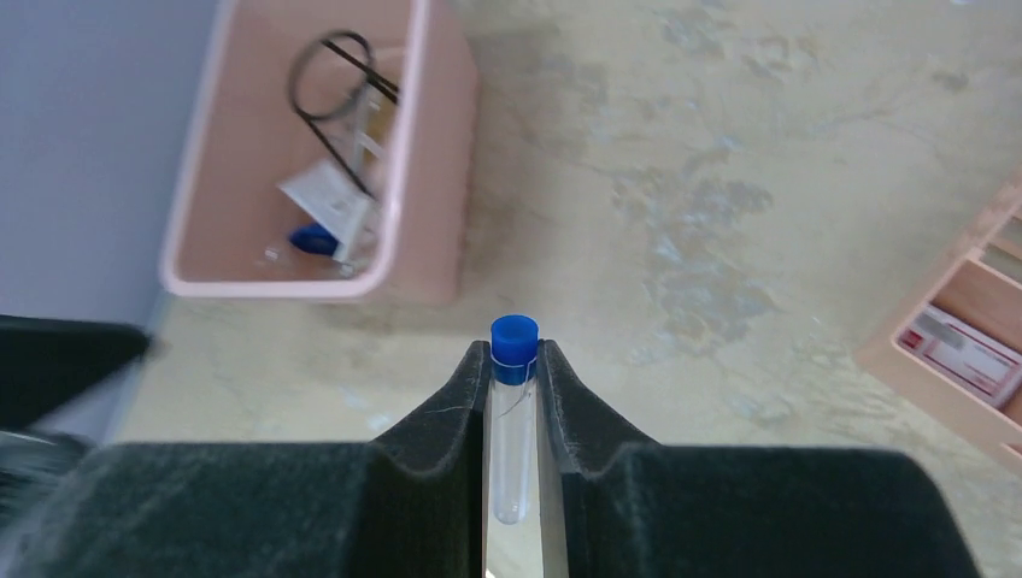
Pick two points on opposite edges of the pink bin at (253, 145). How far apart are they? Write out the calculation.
Real size ≈ 23.4 cm
Edge pixels: (187, 144), (470, 153)
Apparent size = √((470 - 187)² + (153 - 144)²) = 283 px
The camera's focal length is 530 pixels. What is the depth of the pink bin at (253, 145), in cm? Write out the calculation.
Depth = focal length × real size / apparent size = 530 × 23.4 / 283 = 43.8 cm
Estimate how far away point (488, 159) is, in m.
0.50
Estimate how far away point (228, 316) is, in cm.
56.9
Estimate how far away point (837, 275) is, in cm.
38.0
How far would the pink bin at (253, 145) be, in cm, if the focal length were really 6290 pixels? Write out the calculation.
Depth = focal length × real size / apparent size = 6290 × 23.4 / 283 = 520.1 cm
